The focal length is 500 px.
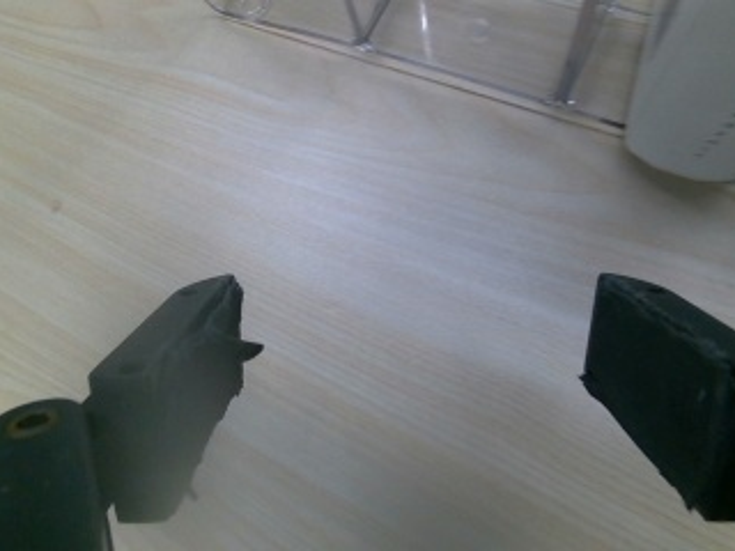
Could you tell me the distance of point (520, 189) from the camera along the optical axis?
174 millimetres

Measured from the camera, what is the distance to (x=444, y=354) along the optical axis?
6.55 inches

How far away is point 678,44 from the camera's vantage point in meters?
0.126

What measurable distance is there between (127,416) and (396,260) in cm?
12.2

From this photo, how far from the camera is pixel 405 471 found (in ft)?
0.525

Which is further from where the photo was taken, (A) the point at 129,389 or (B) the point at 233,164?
(B) the point at 233,164

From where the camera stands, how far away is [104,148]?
0.219m

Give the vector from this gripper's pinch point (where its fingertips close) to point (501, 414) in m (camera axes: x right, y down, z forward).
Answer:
(0.033, 0.038, 0.046)

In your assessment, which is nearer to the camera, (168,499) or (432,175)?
(168,499)

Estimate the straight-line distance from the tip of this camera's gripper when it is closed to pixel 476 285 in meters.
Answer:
0.063

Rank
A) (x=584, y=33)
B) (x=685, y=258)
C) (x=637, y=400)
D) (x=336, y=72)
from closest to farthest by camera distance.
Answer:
1. (x=637, y=400)
2. (x=685, y=258)
3. (x=584, y=33)
4. (x=336, y=72)

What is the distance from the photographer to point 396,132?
0.190 metres

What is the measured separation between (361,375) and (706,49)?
0.132 metres

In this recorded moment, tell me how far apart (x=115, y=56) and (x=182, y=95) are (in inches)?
1.80

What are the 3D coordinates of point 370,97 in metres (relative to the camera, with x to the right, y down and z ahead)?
(0.001, -0.070, 0.196)

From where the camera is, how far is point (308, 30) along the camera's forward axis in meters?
0.210

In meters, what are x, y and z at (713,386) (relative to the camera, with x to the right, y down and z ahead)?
(0.047, 0.015, 0.068)

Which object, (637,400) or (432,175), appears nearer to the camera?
(637,400)

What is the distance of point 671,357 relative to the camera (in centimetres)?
7.6

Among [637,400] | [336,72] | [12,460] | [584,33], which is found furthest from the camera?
[336,72]

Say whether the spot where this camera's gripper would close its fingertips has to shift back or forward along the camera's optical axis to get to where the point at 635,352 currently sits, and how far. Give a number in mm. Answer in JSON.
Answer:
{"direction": "back", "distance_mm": 27}

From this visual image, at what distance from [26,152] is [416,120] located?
18.0 cm

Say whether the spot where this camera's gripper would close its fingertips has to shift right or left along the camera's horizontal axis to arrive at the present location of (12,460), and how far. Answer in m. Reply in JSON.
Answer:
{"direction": "left", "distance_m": 0.050}

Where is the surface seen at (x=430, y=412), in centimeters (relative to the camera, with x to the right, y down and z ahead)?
(2.1, 4.5, 16.3)

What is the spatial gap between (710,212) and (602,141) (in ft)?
0.135

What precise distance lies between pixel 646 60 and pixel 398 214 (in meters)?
0.091

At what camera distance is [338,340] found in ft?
0.575
